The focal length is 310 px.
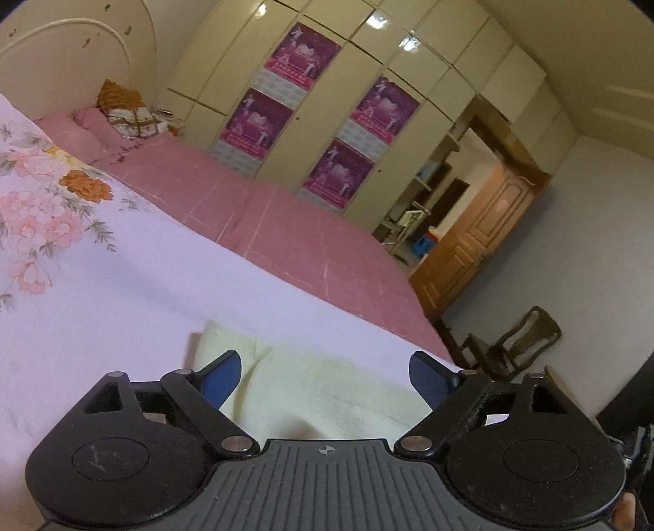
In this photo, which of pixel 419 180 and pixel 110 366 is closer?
pixel 110 366

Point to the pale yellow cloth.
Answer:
(322, 392)

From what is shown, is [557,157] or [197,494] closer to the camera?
[197,494]

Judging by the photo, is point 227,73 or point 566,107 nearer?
point 227,73

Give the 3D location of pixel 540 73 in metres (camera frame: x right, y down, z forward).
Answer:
(1.912, -1.930, 1.785)

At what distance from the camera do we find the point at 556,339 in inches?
74.04

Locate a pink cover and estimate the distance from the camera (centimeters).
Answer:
[285,237], 110.9 centimeters

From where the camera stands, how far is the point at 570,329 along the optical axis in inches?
71.83

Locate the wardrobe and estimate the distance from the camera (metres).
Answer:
(368, 82), 1.804 metres

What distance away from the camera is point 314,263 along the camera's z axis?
1.071 meters

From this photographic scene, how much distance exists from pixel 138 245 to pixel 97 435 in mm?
180

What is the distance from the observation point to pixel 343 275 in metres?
1.148

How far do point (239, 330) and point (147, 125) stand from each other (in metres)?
1.500

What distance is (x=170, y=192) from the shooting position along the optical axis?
36.19 inches

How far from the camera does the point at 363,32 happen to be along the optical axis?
5.195ft

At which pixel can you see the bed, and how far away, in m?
(122,294), 0.159 m

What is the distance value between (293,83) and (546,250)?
248.9 cm

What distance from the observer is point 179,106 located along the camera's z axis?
1659 millimetres

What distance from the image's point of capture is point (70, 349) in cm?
11.0

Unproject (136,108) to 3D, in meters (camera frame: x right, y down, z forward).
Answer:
(-0.920, -0.842, 1.062)

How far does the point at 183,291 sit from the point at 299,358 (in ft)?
0.317
